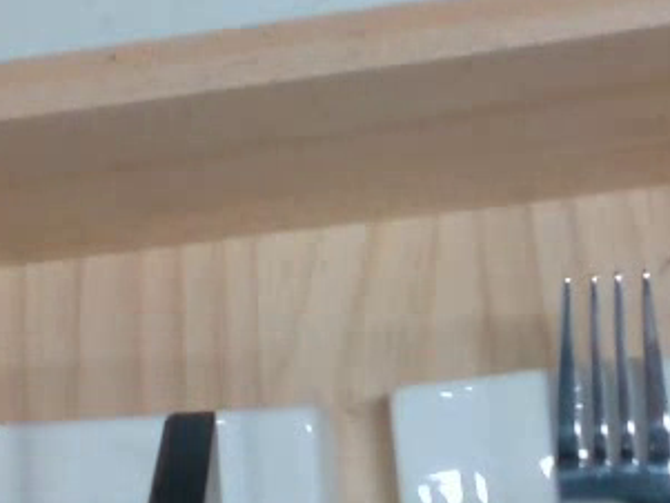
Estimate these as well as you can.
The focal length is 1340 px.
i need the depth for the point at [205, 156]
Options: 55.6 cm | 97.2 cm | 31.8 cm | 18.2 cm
31.8 cm
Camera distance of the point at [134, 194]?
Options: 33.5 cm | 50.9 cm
33.5 cm
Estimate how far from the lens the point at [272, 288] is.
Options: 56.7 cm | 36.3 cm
36.3 cm
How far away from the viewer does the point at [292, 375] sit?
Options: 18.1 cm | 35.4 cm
35.4 cm
